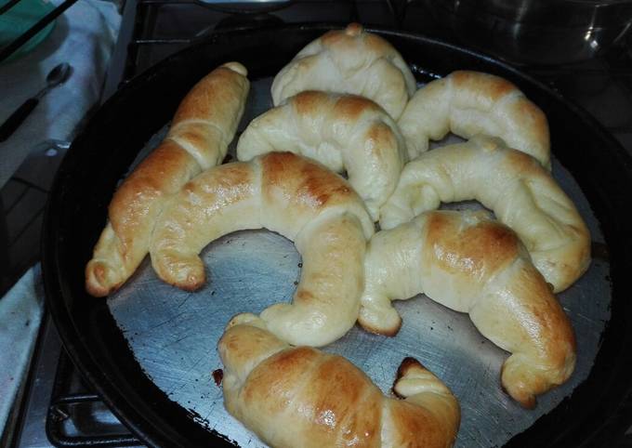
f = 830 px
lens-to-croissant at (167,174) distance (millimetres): 455
